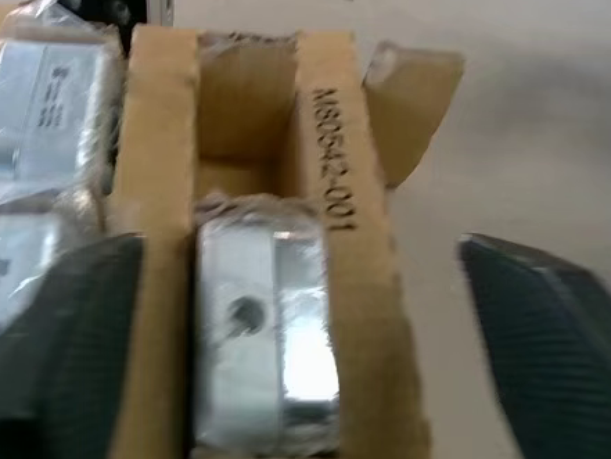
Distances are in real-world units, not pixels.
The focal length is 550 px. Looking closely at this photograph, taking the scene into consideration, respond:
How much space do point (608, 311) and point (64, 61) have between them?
0.11 m

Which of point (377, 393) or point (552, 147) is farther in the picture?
point (552, 147)

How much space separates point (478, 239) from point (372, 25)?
0.14m

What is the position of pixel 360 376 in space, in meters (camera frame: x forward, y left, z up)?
(0.104, -0.010, -0.027)

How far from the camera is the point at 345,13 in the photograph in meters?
0.22

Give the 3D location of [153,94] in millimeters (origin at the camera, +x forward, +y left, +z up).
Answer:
(130, 38, 33)

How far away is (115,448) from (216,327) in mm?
25

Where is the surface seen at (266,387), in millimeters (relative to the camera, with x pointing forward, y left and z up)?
(88, 6, -25)

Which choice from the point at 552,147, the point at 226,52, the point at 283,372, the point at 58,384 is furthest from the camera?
the point at 552,147

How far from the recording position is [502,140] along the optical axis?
0.19 metres

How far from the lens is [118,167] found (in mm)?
117

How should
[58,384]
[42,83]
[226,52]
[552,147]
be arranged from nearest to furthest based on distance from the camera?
[58,384] → [42,83] → [226,52] → [552,147]

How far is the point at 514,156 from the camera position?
0.19 m

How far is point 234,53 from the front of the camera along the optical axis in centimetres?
13.9

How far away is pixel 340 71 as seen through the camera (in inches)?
5.71

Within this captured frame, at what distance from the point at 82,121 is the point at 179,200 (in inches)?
1.04

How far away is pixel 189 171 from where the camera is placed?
0.400ft

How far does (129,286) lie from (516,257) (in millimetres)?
64

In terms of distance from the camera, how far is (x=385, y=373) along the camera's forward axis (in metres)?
0.10

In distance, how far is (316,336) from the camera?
0.309ft

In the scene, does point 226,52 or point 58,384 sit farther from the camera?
point 226,52

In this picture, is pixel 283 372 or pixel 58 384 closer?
pixel 58 384

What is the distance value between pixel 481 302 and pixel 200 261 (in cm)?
5.0
